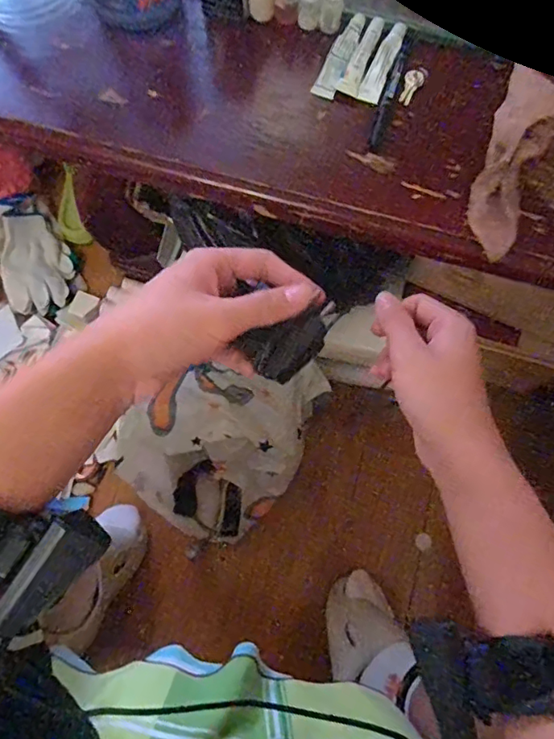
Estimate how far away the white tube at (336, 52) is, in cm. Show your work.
Opposite edges: (360, 13), (320, 98)
True size parallel to the image plane ≈ 9.4 cm
Size in pixels = √((360 - 320)² + (98 - 13)²) = 94 px
Focal length ≈ 530 px
Depth = focal length × true size / size in pixels = 530 × 9.4 / 94 = 53.0 cm
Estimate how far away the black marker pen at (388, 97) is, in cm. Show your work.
Opposite edges: (404, 44), (372, 153)
True size parallel to the image plane ≈ 11.1 cm
Size in pixels = √((404 - 372)² + (153 - 44)²) = 114 px
Depth = focal length × true size / size in pixels = 530 × 11.1 / 114 = 51.6 cm
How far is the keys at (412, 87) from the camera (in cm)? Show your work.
Opposite edges: (423, 67), (402, 105)
True size parallel to the image plane ≈ 4.3 cm
Size in pixels = √((423 - 402)² + (105 - 67)²) = 43 px
Depth = focal length × true size / size in pixels = 530 × 4.3 / 43 = 53.0 cm
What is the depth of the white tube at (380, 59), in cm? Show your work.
Opposite edges: (398, 22), (365, 102)
True size parallel to the image plane ≈ 8.6 cm
Size in pixels = √((398 - 365)² + (102 - 22)²) = 87 px
Depth = focal length × true size / size in pixels = 530 × 8.6 / 87 = 52.4 cm
